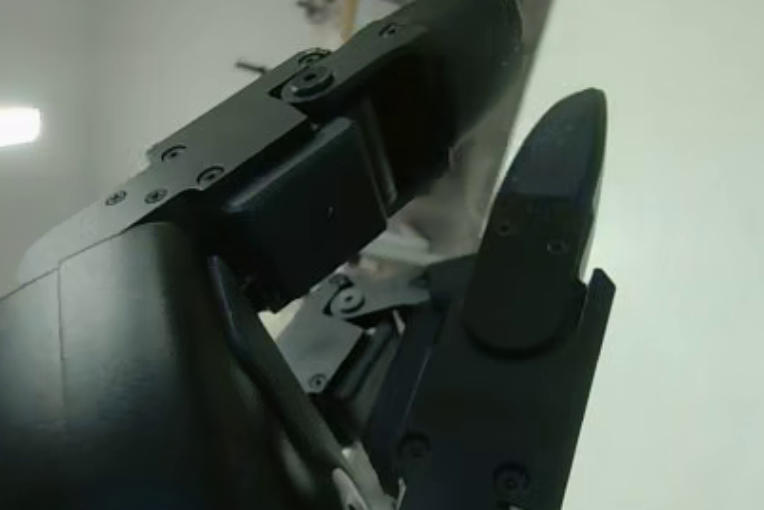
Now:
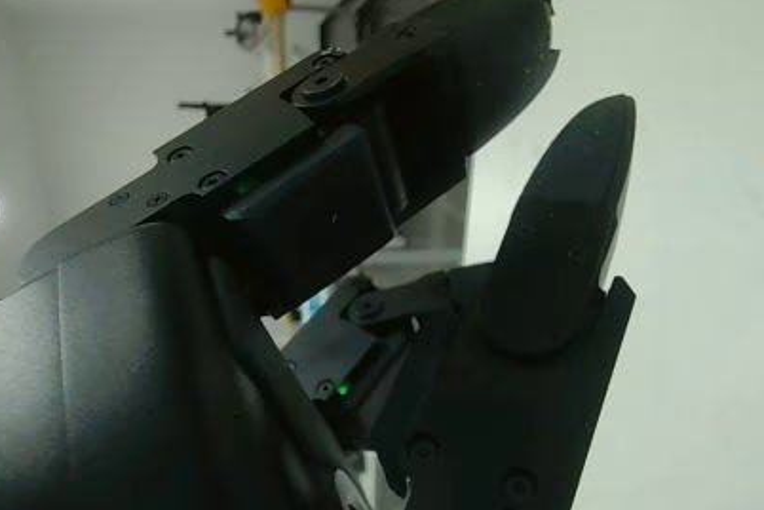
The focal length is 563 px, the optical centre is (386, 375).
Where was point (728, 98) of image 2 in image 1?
[747, 125]
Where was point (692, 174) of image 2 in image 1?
[701, 194]
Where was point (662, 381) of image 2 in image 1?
[635, 388]
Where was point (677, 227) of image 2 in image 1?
[678, 242]
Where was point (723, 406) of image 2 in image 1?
[685, 416]
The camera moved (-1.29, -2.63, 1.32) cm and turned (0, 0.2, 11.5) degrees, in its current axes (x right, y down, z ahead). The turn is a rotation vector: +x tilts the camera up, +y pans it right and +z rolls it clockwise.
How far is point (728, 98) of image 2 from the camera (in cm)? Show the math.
Same point in image 1: (747, 125)
Lens distortion: small
Corrected for the turn = (747, 125) rotated by (0, -0.2, -11.5) degrees = (687, 59)
Parallax in x = 687 - 728 = -41 px
Pixels from centre = 687 - 386 = 301 px
Depth = (focal length * move right - pixels from centre * move ahead) / parallax = (563 * (-1.29) - 301 * 1.32) / (-41) = (-726.27 - 397.32) / (-41) = -1123.59 / (-41) = 27.4 cm
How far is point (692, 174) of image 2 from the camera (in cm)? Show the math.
Same point in image 1: (701, 194)
Lens distortion: small
Corrected for the turn = (701, 194) rotated by (0, -0.2, -11.5) degrees = (656, 135)
Parallax in y = 135 - 174 = -39 px
Pixels from centre = 135 - 375 = -240 px
Depth = (focal length * move down - pixels from centre * move ahead) / parallax = (563 * (-2.63) - (-240) * 1.32) / (-39) = (-1480.69 - (-316.8)) / (-39) = -1163.89 / (-39) = 29.8 cm
